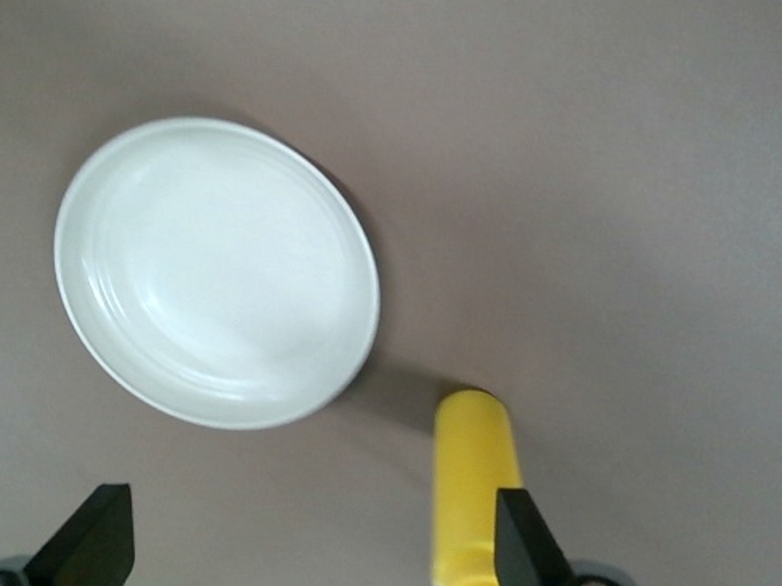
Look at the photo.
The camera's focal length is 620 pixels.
width of the white plate in scene: 20.0 centimeters
